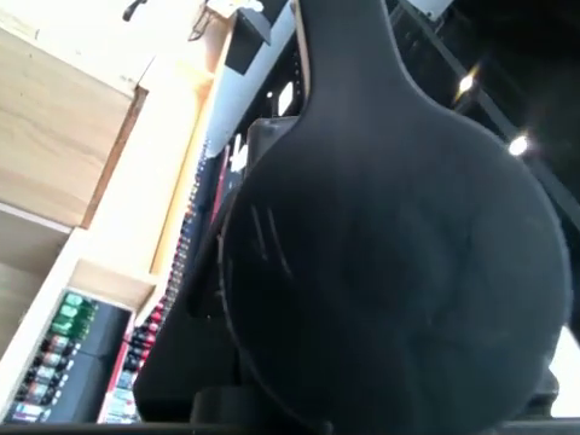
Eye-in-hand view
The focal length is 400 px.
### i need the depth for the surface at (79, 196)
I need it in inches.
25.8 in

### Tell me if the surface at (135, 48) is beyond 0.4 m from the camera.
Yes

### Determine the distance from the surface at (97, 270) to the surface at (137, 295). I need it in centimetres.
9.6 cm

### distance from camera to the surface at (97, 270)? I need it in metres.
0.792 m

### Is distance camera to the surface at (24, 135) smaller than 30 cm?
No

